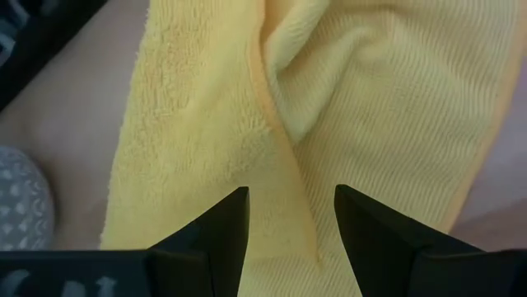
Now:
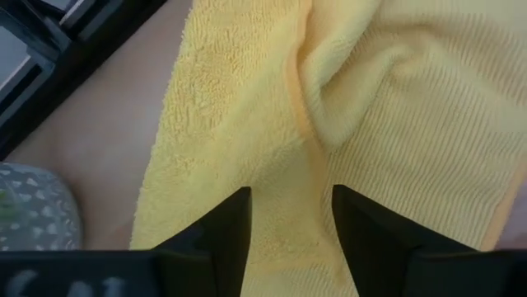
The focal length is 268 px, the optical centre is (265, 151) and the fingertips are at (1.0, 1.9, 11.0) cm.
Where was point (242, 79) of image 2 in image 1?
[208, 61]
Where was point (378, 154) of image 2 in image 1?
[343, 140]
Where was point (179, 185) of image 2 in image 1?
[148, 168]
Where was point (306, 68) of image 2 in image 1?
[268, 52]
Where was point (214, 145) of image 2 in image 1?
[180, 127]
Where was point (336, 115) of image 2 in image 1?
[300, 100]
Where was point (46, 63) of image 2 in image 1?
[7, 41]
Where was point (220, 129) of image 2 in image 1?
[188, 111]
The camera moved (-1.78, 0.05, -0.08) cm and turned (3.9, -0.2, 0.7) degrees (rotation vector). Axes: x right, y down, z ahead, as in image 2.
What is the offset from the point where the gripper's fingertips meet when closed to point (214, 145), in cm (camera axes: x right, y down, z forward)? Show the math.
In image 1: (180, 127)
Lens distortion: small
Corrected for the turn = (180, 127) rotated by (-3.9, 0.2, -0.7) degrees = (181, 146)
Parallax in x = 181 - 214 = -33 px
Pixels from centre = 181 - 265 = -84 px
Depth = (focal length * move right - pixels from centre * move ahead) / parallax = (268 * (-1.78) - (-84) * (-0.08)) / (-33) = (-477.04 - 6.72) / (-33) = -483.76 / (-33) = 14.7 cm
Right of the camera = (x - centre x) * depth / focal length = (214 - 265) * 14.7 / 268 = -2.8 cm
Down from the camera = (y - centre y) * depth / focal length = (145 - 151) * 14.7 / 268 = -0.3 cm
From the fingertips = (right, down, depth) - fingertips = (-2.8, -0.3, 14.7) - (1.0, 1.9, 11.0) = (-3.8, -2.2, 3.7) cm
Between the fingers? no
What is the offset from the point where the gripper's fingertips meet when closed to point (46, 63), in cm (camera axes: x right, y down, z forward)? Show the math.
In image 1: (7, 41)
Lens distortion: small
Corrected for the turn = (7, 41) rotated by (-3.9, 0.2, -0.7) degrees = (14, 65)
Parallax in x = 14 - 46 = -32 px
Pixels from centre = 14 - 265 = -251 px
Depth = (focal length * move right - pixels from centre * move ahead) / parallax = (268 * (-1.78) - (-251) * (-0.08)) / (-32) = (-477.04 - 20.08) / (-32) = -497.12 / (-32) = 15.5 cm
Right of the camera: about -12.9 cm
Down from the camera: about -5.1 cm
From the fingertips = (right, down, depth) - fingertips = (-12.9, -5.1, 15.5) - (1.0, 1.9, 11.0) = (-13.9, -7.0, 4.5) cm
Between the fingers? no
